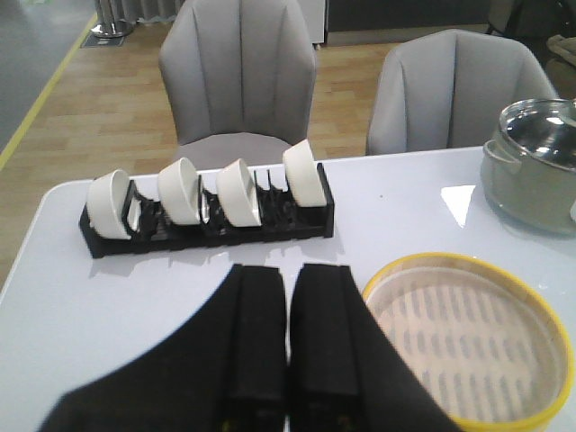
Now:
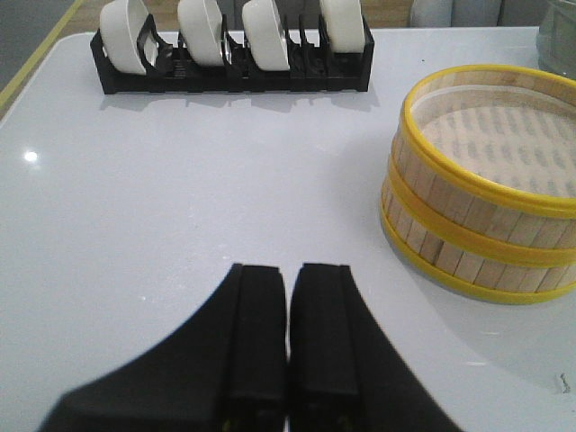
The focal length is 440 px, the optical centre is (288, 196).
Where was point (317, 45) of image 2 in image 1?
[285, 189]
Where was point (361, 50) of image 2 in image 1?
[324, 205]
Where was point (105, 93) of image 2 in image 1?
[93, 257]
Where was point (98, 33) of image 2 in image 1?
[85, 211]
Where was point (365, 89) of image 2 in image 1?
[331, 235]
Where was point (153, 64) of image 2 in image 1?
[136, 227]
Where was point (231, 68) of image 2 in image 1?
[208, 227]
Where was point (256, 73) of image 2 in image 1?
[230, 230]
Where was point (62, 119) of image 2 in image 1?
[54, 293]
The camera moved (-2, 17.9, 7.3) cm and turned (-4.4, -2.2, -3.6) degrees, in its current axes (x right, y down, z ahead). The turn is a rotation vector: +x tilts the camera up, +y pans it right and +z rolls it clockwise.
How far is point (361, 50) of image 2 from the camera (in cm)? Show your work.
Same point in image 1: (324, 205)
Lens distortion: small
Without the rotation = (324, 205) rotated by (4.4, 2.2, 3.6) degrees = (342, 174)
Shift in y = 174 - 50 = 124 px
Pixels from centre = 174 - 196 = -22 px
Depth = (focal length * move down - pixels from centre * move ahead) / shift = (440 * 17.9 - (-22) * 7.3) / 124 = (7876 - (-160.6)) / 124 = 8036.6 / 124 = 64.8 cm
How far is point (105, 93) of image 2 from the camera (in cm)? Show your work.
Same point in image 1: (93, 257)
Lens distortion: small
Without the rotation = (93, 257) rotated by (4.4, 2.2, 3.6) degrees = (112, 211)
Shift in y = 211 - 93 = 118 px
Pixels from centre = 211 - 196 = 15 px
Depth = (focal length * move down - pixels from centre * move ahead) / shift = (440 * 17.9 - 15 * 7.3) / 118 = (7876 - 109.5) / 118 = 7766.5 / 118 = 65.8 cm
